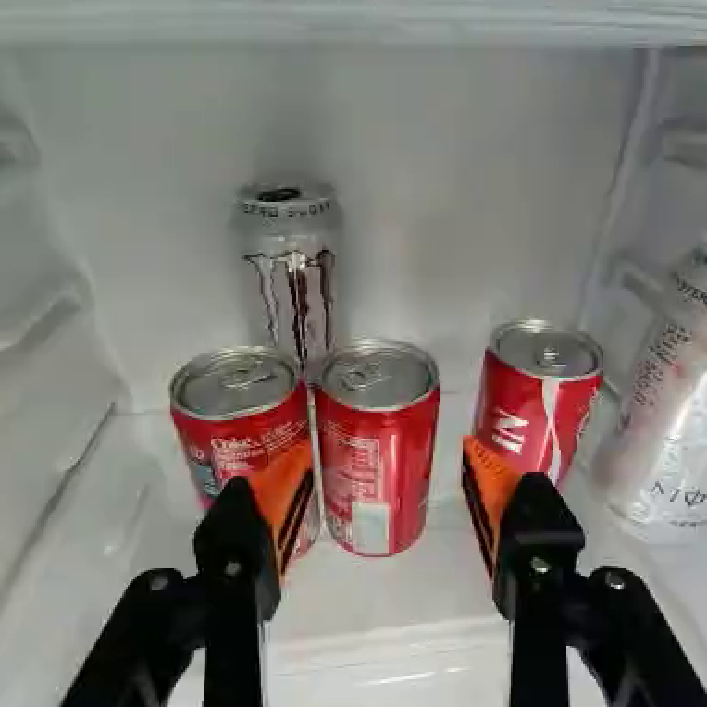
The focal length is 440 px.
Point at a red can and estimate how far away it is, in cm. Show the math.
Pixel: (541, 369)
Endpoints: (481, 378), (587, 415)
Size in pixels = sqrt((587 - 481)**2 + (415 - 378)**2) = 112 px
True size ~ 5.3 cm
Distance from the camera = focal length * true size / size in pixels = 440 * 5.3 / 112 = 20.8 cm
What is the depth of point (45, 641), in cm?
23.4
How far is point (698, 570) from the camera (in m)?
0.261
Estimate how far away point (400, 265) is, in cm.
31.7
